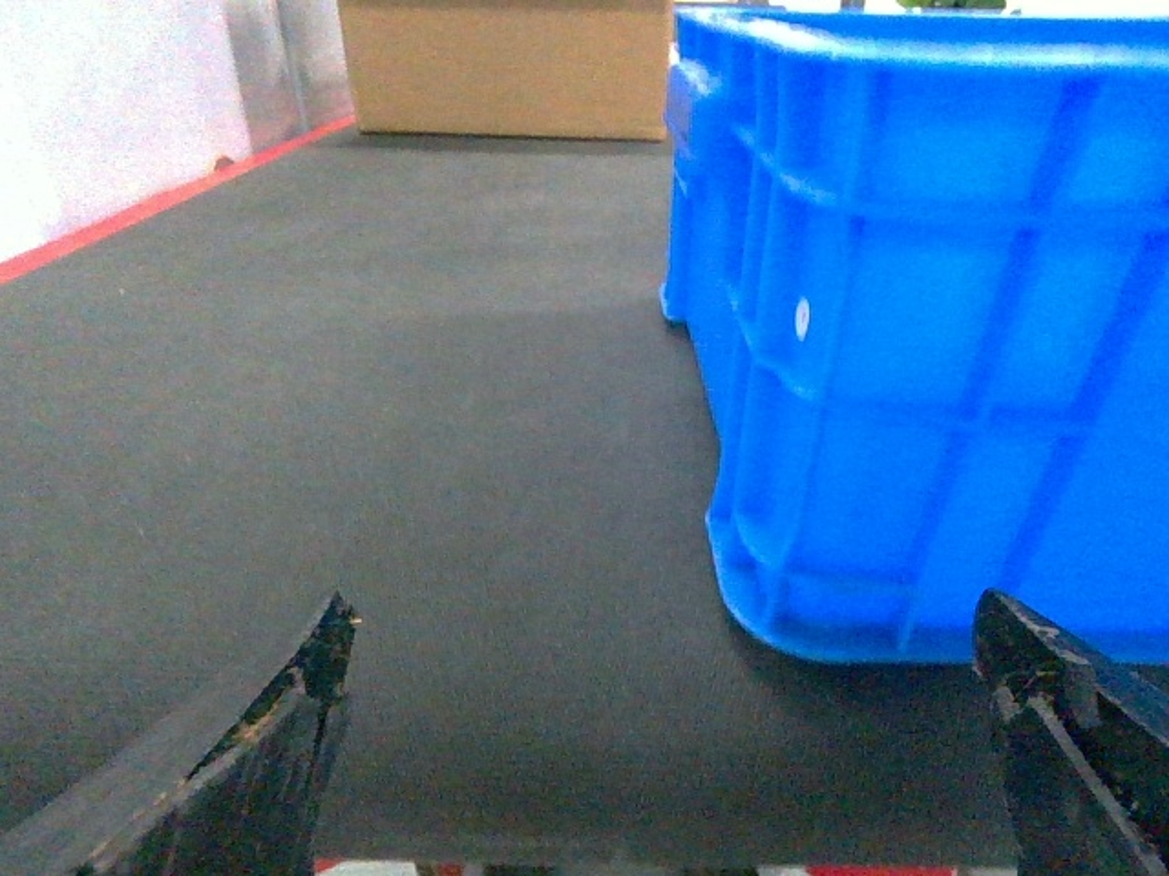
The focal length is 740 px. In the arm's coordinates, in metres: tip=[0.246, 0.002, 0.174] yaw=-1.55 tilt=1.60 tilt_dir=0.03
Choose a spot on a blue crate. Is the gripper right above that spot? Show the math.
Blue crate: pixel (932, 349)
Where the gripper would land: below the picture
Offset right in the picture ≈ 0.069 m
Offset up in the picture ≈ 0.086 m
Picture right, in the arm's axes = (cos(yaw), sin(yaw)) = (cos(-1.55), sin(-1.55)) = (0.021, -1.000)
Picture up, in the arm's axes = (-sin(yaw), cos(yaw)) = (1.000, 0.021)
Move = offset right × picture right + offset up × picture up = 0.069 × (0.021, -1.000) + 0.086 × (1.000, 0.021) = (0.087, -0.067) m
New position = tip + move = (0.246, 0.002) + (0.087, -0.067) = (0.333, -0.065) m
Length of the move = √(0.087² + (-0.067)²) = 0.110 m
Lined up (within 0.02 m)? 0.110 ≥ 0.02, so no
